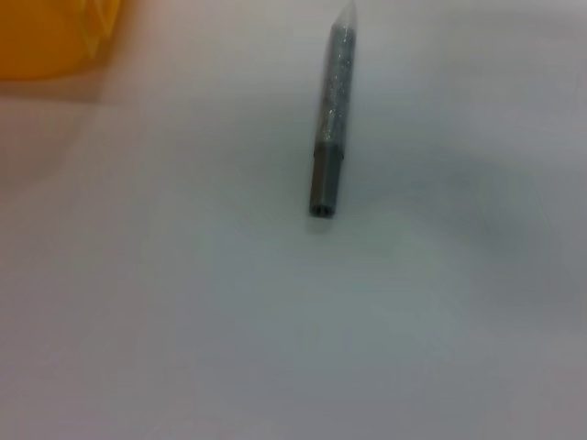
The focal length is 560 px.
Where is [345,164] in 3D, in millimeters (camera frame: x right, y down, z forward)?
(27, -27, 263)

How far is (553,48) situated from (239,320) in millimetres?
225

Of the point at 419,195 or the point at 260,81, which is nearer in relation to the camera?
the point at 419,195

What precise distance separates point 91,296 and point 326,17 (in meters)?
0.197

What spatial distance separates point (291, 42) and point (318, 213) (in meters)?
0.110

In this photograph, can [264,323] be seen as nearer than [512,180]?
Yes

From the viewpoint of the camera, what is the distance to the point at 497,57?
30.0 cm

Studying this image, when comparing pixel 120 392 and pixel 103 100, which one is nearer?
pixel 120 392

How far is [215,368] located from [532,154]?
176 millimetres

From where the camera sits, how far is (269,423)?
0.204 m

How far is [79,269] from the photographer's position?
0.235m

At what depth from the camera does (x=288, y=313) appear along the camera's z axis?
0.226m

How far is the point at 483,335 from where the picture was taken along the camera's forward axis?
22.1cm

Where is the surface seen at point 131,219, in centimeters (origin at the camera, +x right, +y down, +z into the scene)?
(-6.9, -0.1, 24.8)

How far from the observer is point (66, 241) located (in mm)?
242

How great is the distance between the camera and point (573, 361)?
0.709 ft

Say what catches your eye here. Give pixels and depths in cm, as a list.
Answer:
- art knife (329, 137): 26.4 cm
- yellow trash can (46, 38): 25.4 cm

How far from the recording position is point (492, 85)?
0.290 metres
